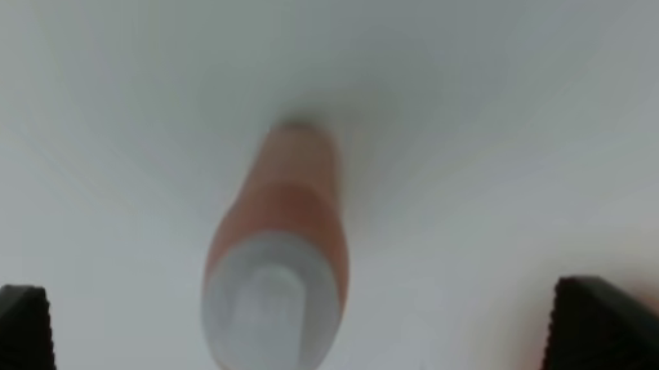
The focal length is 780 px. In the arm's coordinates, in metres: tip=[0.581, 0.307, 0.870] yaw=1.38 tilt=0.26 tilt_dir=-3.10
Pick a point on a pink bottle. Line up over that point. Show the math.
Pink bottle: at (276, 268)
Where the gripper would land: (305, 194)
Gap right in the picture ≈ -0.006 m
Gap up in the picture ≈ -0.008 m
Picture right, in the arm's axes = (cos(yaw), sin(yaw)) = (cos(1.38), sin(1.38)) = (0.190, 0.982)
Picture up, in the arm's axes = (-sin(yaw), cos(yaw)) = (-0.982, 0.190)
Move = gap right × picture right + gap up × picture up = -0.006 × (0.190, 0.982) + (-0.008) × (-0.982, 0.190) = (0.007, -0.007) m
Goal = tip + move = (0.581, 0.307) + (0.007, -0.007) = (0.588, 0.300) m
Distance to move = √(0.007² + (-0.007)²) = 0.010 m
Already lined up (within 0.02 m)? 0.010 < 0.02, so yes
